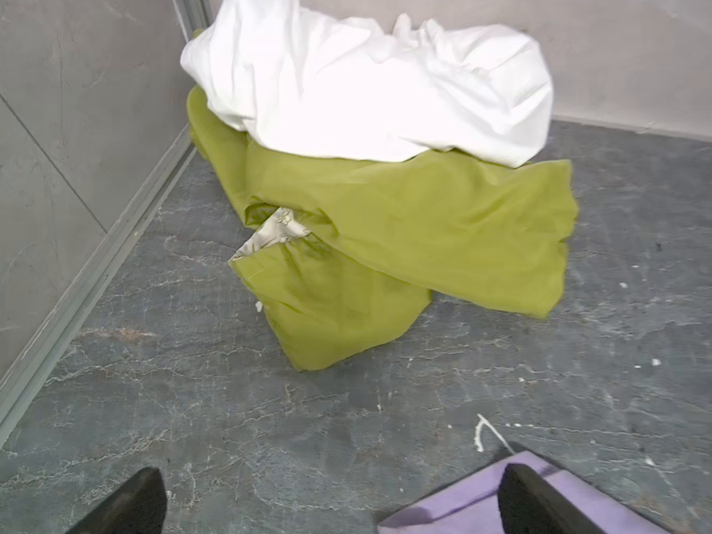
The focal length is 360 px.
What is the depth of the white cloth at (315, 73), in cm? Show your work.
Physical span: about 33.9 cm
Opposite edges: (184, 49), (549, 117)
Span in pixels = sqrt((549 - 184)^2 + (117 - 49)^2) = 371 px
Depth = focal length * physical span / span in pixels = 360 * 33.9 / 371 = 32.9 cm
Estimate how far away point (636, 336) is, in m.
0.302
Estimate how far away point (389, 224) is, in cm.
28.1
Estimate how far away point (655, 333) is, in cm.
30.2
